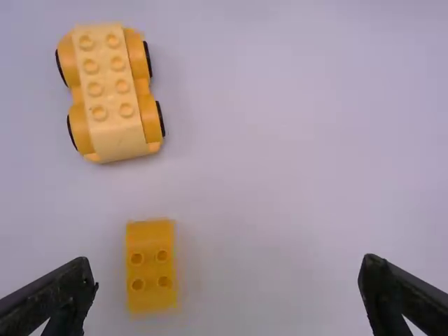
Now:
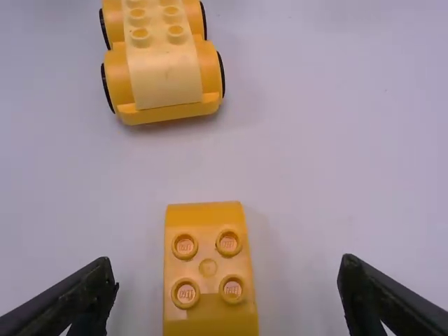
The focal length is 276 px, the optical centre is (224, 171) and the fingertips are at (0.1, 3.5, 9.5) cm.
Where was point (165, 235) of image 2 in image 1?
[125, 248]
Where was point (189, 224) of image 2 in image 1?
[140, 241]
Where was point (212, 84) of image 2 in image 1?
[153, 135]
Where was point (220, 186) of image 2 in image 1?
[162, 203]
